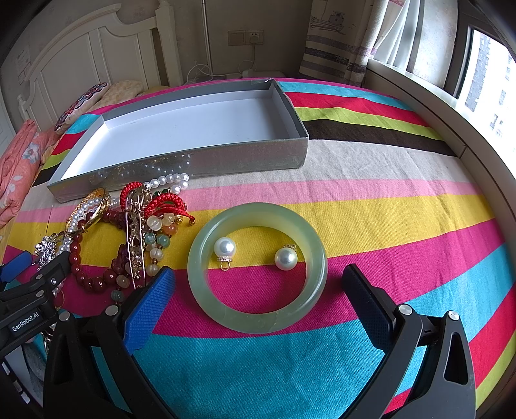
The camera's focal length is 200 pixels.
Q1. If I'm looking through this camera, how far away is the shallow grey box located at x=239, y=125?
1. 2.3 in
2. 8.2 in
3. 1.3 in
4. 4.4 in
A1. 2

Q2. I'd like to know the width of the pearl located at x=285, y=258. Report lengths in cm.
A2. 1.3 cm.

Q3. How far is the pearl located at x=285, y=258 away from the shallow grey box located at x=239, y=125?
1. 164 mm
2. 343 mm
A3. 1

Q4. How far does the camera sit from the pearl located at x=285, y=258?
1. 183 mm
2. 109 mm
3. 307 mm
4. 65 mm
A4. 2

